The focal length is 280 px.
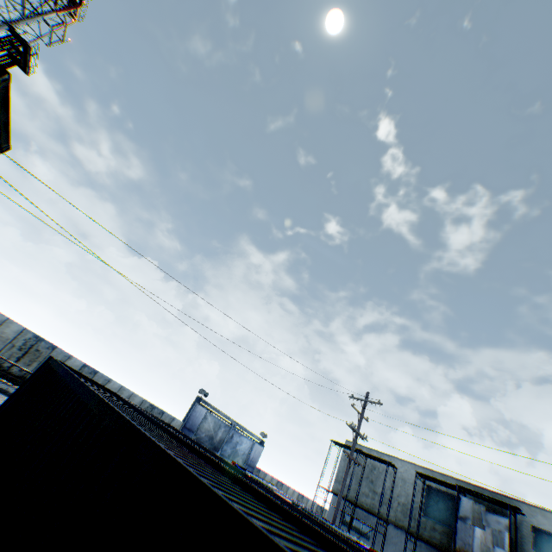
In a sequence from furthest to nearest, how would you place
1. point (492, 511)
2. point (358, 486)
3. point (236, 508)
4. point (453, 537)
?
point (358, 486) → point (492, 511) → point (453, 537) → point (236, 508)

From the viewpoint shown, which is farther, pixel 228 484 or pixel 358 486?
pixel 358 486

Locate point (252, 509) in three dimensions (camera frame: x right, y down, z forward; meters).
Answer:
(-0.26, 2.52, 2.99)

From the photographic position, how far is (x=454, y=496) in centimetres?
2305

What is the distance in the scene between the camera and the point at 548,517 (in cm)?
1931

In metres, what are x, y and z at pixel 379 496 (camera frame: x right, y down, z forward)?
(9.67, 20.68, 25.91)

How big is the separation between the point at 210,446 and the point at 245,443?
15.3 feet

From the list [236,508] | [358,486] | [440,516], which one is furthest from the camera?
[358,486]

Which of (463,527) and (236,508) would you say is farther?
(463,527)

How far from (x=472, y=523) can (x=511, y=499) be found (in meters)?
4.24

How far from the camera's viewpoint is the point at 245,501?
3273mm

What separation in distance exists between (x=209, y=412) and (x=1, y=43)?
4374 cm

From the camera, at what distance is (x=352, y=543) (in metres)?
5.23

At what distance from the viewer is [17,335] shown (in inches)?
793

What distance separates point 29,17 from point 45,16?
3762 millimetres

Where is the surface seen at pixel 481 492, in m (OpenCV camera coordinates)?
(16.48, 17.31, 22.11)

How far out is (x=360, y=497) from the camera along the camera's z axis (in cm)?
2670

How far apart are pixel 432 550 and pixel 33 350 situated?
34336 mm

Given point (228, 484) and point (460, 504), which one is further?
point (460, 504)

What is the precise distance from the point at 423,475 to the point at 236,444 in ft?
61.7

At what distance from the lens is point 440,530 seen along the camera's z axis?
22.0 meters

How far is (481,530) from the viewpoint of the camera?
19.0 meters

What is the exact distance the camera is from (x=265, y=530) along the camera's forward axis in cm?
148
